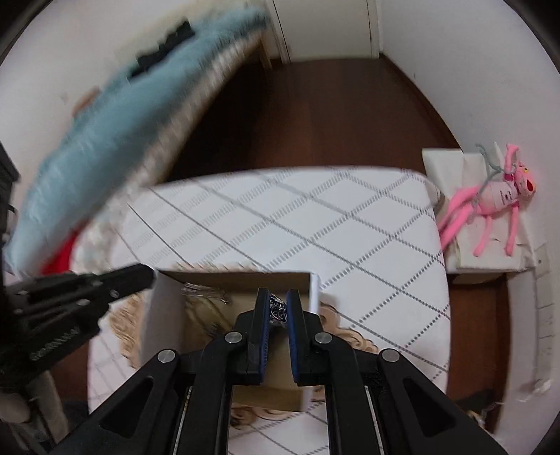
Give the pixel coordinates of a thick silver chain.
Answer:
[277, 312]

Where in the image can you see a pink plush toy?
(492, 201)

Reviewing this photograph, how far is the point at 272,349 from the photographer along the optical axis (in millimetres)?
214

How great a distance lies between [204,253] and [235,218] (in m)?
0.067

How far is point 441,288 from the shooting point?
0.200 metres

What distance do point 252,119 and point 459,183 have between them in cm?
112.7

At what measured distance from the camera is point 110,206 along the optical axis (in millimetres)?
392

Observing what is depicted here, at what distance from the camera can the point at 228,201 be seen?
32.9 cm

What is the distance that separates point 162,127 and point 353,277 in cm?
61.8

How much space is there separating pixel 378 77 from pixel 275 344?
1796 millimetres

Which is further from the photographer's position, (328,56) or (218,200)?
(328,56)

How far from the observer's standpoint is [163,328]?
21.1 centimetres

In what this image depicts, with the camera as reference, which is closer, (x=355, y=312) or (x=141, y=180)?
(x=355, y=312)

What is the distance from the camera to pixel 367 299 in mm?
219

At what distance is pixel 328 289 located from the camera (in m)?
0.235

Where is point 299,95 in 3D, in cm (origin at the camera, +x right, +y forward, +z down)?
(13.1, 125.5, -87.6)

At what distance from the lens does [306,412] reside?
17.1 cm

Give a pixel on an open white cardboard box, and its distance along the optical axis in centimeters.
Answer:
[165, 311], 22.1 centimeters

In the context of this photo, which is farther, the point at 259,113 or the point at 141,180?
the point at 259,113

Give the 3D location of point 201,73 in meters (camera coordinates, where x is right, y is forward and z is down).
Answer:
(-0.304, 0.666, -0.614)
